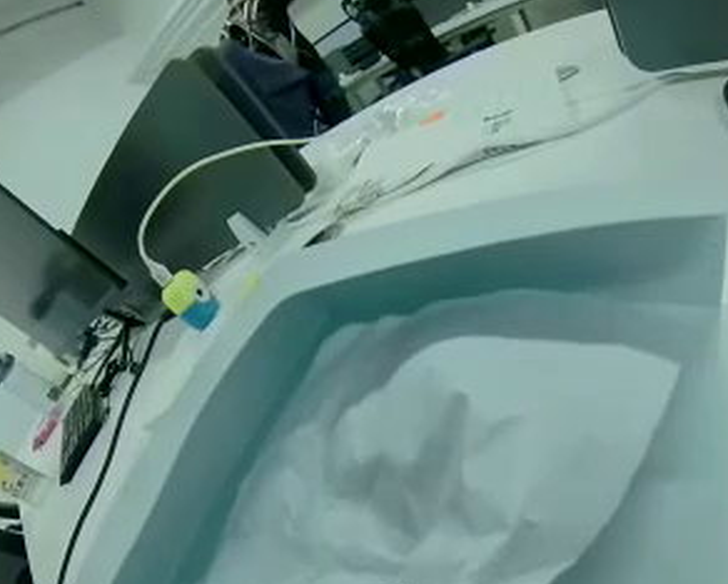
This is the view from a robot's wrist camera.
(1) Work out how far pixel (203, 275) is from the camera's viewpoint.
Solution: The camera is 28.1 in from pixel (203, 275).
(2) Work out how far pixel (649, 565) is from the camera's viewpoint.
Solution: The camera is 2.7 in from pixel (649, 565).
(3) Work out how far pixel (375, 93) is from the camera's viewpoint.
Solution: The camera is 132.5 in from pixel (375, 93).
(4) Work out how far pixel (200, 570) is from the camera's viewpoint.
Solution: The camera is 6.0 in from pixel (200, 570).
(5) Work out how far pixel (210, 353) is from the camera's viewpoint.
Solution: The camera is 7.9 in from pixel (210, 353).
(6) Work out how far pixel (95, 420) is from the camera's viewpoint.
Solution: The camera is 21.3 in from pixel (95, 420).
